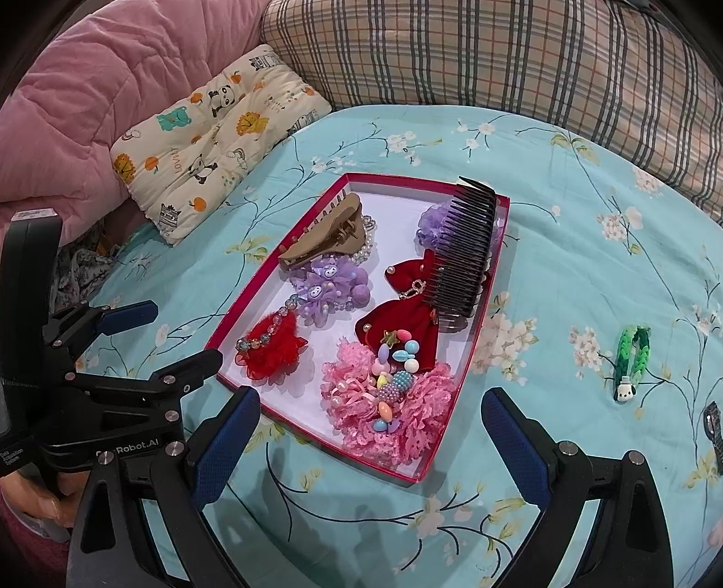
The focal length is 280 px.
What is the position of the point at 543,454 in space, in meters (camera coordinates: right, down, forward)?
(0.054, 0.047, 0.061)

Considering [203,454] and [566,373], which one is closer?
[203,454]

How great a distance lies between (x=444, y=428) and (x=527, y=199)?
280 mm

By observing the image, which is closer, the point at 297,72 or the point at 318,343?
the point at 318,343

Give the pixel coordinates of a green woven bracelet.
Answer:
(631, 357)

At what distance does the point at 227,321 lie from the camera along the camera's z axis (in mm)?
250

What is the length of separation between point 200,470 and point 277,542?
0.496 ft

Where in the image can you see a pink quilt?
(88,86)

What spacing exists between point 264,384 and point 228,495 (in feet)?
0.344

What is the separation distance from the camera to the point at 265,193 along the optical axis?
0.415 m

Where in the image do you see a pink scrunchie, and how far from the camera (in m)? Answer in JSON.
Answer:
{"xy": [422, 411], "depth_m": 0.157}

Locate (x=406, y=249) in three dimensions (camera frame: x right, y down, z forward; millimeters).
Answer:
(47, -47, 288)

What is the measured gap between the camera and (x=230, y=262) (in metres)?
0.336

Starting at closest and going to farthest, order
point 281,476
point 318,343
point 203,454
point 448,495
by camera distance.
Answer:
point 203,454
point 448,495
point 281,476
point 318,343

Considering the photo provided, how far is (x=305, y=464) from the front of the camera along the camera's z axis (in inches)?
6.92

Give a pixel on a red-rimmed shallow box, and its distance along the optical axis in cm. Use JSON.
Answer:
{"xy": [456, 347], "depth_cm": 21.5}

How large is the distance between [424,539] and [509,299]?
0.672ft

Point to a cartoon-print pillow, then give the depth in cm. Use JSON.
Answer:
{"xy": [212, 141], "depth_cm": 43.2}

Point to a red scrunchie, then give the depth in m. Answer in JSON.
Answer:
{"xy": [272, 348], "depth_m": 0.218}

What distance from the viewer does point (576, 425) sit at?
155 millimetres

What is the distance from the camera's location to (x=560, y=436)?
0.154 metres

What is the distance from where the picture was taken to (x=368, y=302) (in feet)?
0.847

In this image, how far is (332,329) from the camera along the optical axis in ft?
0.816
